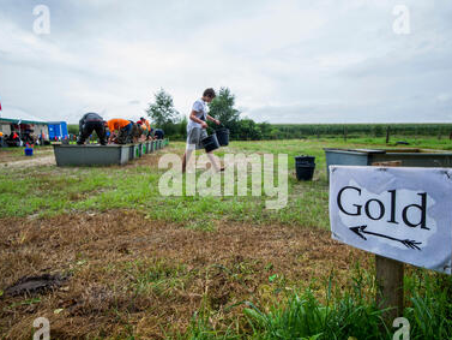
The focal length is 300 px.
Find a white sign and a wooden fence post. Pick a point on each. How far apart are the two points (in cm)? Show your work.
White sign: at (396, 213), depth ≈ 102.1 cm
Wooden fence post: at (390, 278), depth ≈ 105.8 cm
Offset in the image plane ≈ 23.1 cm
Depth offset = 105.8 - 102.1 = 3.7 cm
Total distance = √(offset in the image plane² + depth offset²) = √(23.1² + 3.7²) = 23.4 cm
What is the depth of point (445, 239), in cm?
96.3
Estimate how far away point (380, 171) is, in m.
1.033
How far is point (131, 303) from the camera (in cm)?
131.5
